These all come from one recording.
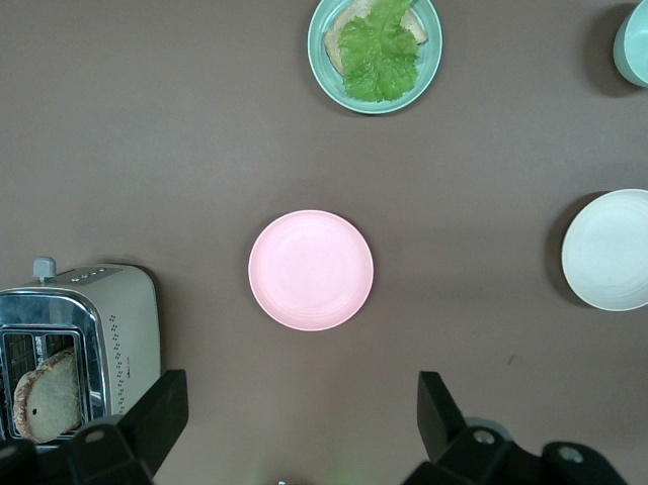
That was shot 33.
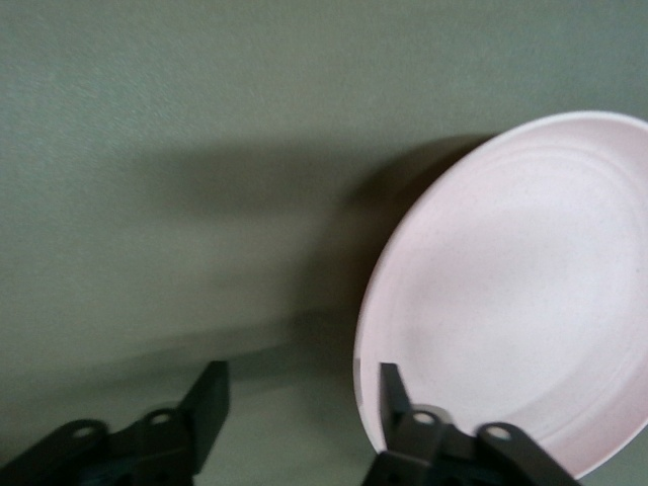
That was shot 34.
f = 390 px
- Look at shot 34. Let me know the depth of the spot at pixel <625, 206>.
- 0.202 metres
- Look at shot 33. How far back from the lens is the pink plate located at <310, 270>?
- 0.645 metres
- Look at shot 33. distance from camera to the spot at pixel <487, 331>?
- 0.660 metres
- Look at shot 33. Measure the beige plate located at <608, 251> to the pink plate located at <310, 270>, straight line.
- 0.479 metres
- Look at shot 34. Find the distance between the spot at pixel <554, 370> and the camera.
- 0.222 metres
